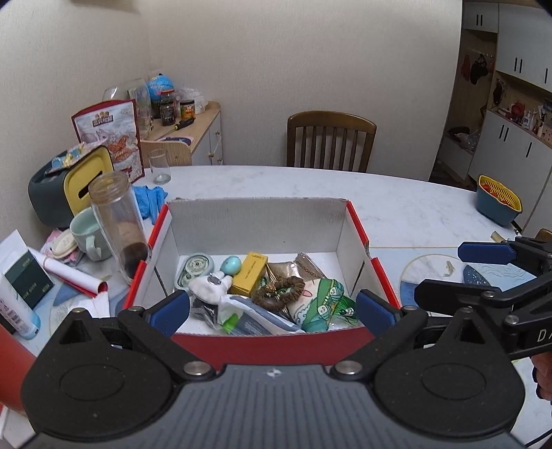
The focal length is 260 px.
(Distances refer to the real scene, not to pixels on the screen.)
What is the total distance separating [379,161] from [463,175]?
70.94 inches

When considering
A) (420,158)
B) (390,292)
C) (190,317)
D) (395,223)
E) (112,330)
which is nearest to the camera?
(112,330)

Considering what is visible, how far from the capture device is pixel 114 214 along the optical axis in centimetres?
28.2

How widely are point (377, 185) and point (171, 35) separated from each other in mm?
1128

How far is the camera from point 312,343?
22.2 centimetres

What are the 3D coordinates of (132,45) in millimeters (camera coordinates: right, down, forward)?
(-590, -774, 754)

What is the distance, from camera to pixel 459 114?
2.30m

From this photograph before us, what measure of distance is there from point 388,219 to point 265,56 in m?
0.96

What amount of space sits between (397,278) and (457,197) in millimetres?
458

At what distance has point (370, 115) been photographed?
47.04 inches

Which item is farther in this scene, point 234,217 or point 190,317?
point 234,217

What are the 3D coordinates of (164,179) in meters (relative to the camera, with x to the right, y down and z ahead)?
(-0.279, -0.131, 0.616)

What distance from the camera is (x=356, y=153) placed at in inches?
50.23

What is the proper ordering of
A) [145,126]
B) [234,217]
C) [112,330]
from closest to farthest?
[112,330] → [234,217] → [145,126]

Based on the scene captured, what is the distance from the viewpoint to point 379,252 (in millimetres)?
450

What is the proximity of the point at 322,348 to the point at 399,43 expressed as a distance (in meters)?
1.39

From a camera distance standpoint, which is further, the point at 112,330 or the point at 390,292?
the point at 390,292

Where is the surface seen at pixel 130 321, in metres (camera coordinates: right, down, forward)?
(-0.053, 0.034, 0.082)

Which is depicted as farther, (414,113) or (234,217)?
(414,113)

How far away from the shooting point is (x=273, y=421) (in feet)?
0.13

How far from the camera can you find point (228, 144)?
1.29 m

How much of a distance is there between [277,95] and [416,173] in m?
0.96

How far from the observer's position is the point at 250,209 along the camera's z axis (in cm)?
38.3
